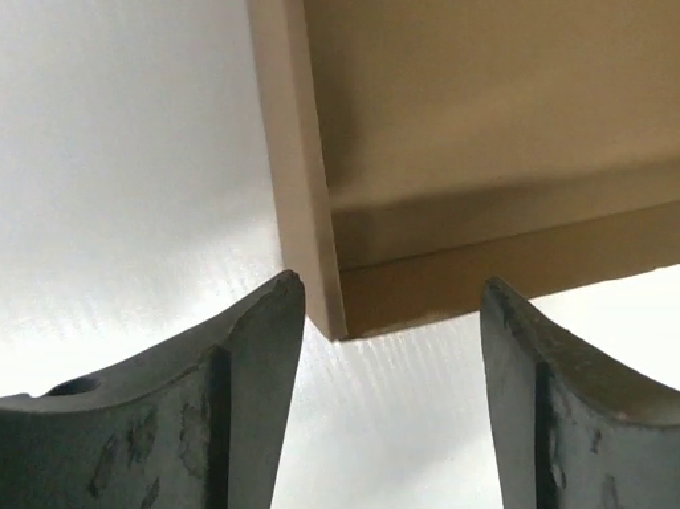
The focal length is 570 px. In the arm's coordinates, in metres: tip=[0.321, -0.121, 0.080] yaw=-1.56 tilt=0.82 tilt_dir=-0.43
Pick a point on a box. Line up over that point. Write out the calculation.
Box: at (328, 314)
Spot straight below the gripper: (315, 230)
Offset right in the picture ≈ -0.012 m (measured parallel to the ground, though from here the point appears right of the landing spot)
Offset up in the picture ≈ -0.014 m
Picture right, in the arm's axes = (cos(yaw), sin(yaw)) = (cos(-1.56), sin(-1.56)) = (0.011, -1.000)
Picture up, in the arm's axes = (-sin(yaw), cos(yaw)) = (1.000, 0.011)
Move = offset right × picture right + offset up × picture up = -0.012 × (0.011, -1.000) + (-0.014) × (1.000, 0.011) = (-0.014, 0.012) m
Target = tip + move = (0.321, -0.121) + (-0.014, 0.012) = (0.307, -0.109) m
Length of the move = √((-0.014)² + 0.012²) = 0.018 m
Lined up already (within 0.02 m)? 0.018 < 0.02, so yes
